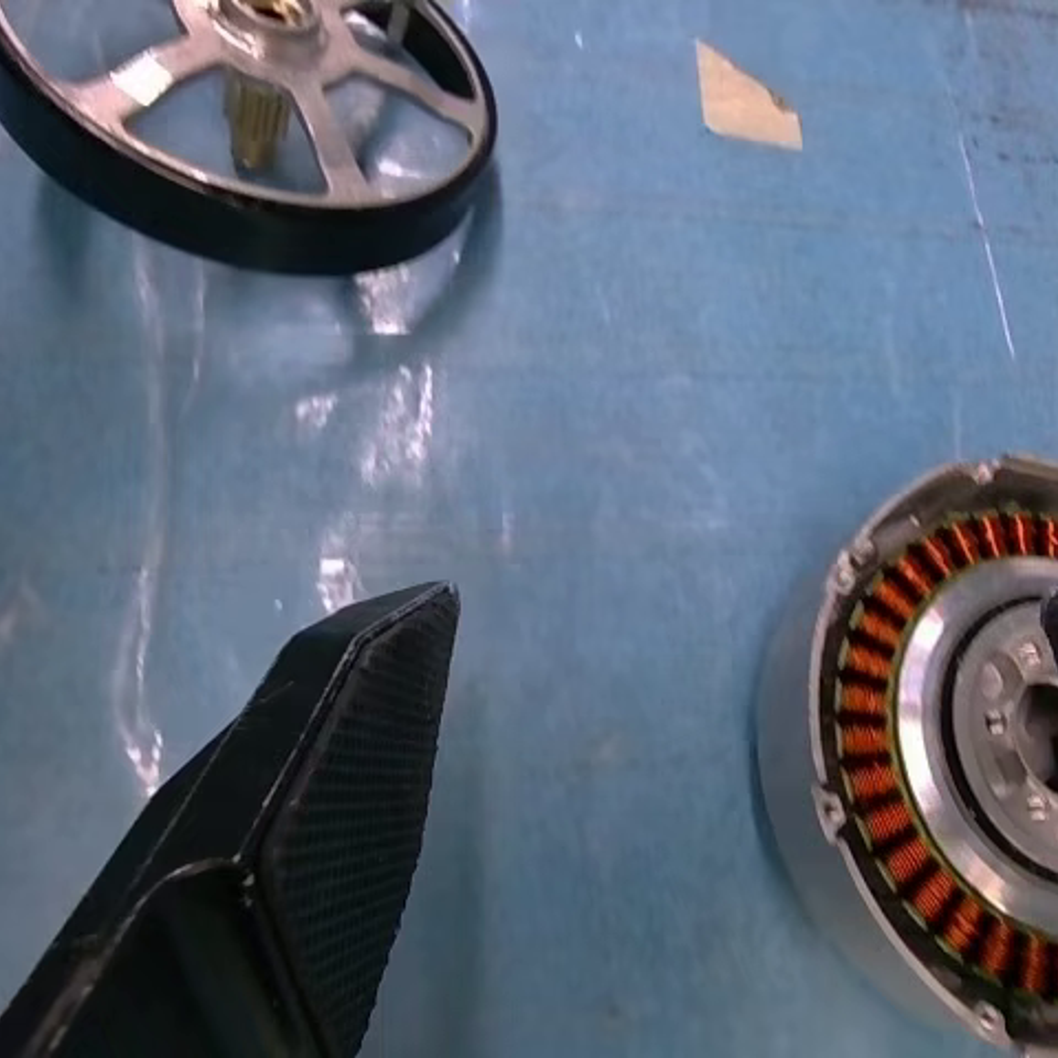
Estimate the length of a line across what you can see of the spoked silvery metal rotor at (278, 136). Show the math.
Real span ~ 7.5 cm
Opposite edges: (14, 136), (494, 136)
Span in pixels = 494 - 14 = 480 px
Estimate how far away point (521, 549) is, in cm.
15.5
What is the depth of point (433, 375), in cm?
16.3
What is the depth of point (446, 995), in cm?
12.8
